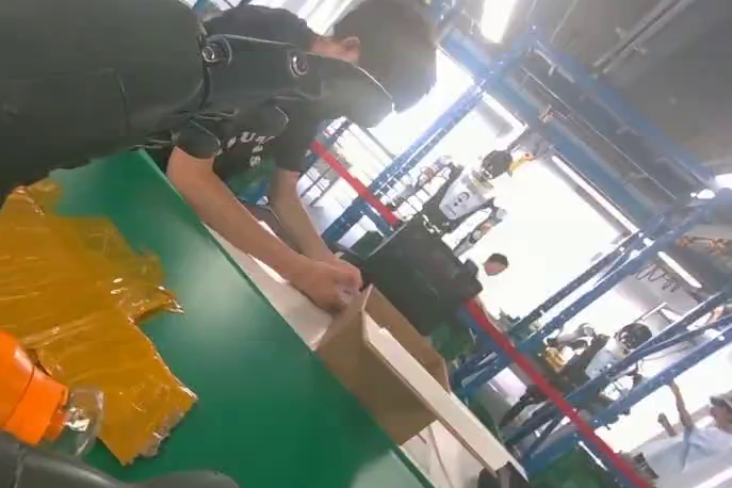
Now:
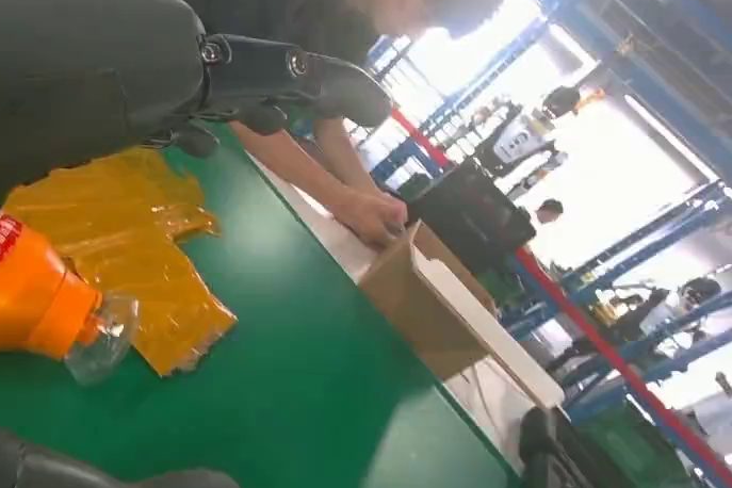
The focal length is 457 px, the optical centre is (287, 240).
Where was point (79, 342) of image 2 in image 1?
[46, 438]
